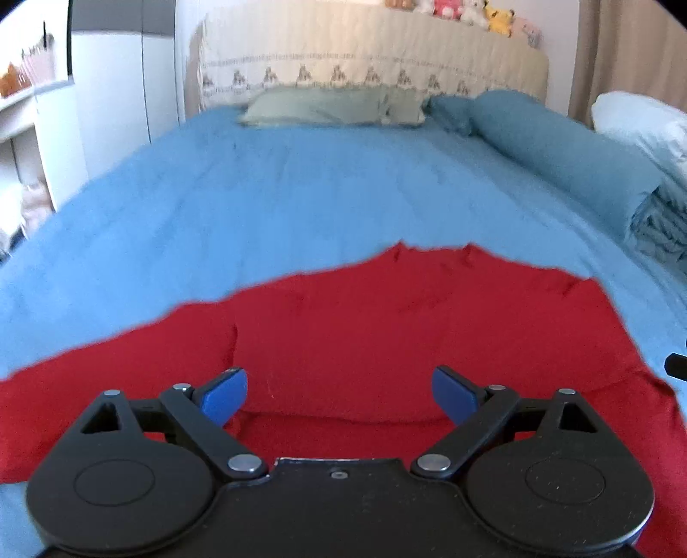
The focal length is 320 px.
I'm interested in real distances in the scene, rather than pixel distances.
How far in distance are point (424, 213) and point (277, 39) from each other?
1357mm

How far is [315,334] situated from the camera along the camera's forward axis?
0.257 metres

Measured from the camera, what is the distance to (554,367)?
0.225m

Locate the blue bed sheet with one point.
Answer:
(280, 192)

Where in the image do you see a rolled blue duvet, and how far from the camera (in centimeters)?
(557, 150), 59.2 centimeters

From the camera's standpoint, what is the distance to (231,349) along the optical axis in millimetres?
240

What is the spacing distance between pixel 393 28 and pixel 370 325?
1.554 metres

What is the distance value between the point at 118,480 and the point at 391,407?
180 millimetres

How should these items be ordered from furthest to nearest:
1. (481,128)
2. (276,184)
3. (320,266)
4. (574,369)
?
(481,128) > (276,184) > (320,266) > (574,369)

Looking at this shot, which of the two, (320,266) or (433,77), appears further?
(433,77)

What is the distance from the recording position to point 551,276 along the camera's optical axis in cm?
34.0

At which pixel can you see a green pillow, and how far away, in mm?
(335, 107), 996 mm

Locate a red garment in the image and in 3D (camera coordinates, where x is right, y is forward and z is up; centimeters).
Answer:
(365, 326), at (2.3, 26.8, -2.5)

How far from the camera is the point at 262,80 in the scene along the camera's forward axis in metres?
1.249

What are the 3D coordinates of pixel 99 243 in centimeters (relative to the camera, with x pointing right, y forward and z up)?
(-34.7, 36.4, 7.7)

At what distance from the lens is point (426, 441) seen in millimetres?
186

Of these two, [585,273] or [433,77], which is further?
[433,77]

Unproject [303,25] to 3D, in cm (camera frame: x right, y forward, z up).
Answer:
(-16.5, 110.4, 128.5)

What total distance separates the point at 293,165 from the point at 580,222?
59.8 centimetres

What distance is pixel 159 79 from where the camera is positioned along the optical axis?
42.50 inches

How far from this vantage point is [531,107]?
721 millimetres

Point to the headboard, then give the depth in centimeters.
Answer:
(369,55), 117.6 centimeters
